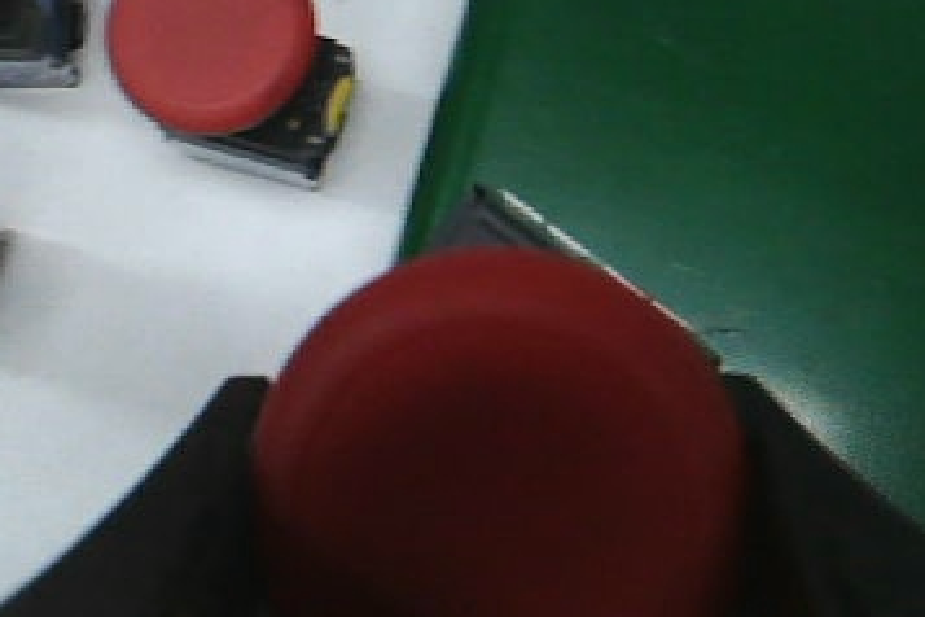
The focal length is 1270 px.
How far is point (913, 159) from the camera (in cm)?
23.1
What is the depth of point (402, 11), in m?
0.308
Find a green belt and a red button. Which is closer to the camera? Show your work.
Green belt: pixel (892, 200), depth ≈ 22.9 cm
Red button: pixel (501, 499), depth ≈ 9.7 cm
Comparison: 9.7 < 22.9
Closer to the camera: red button
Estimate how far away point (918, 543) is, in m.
0.090
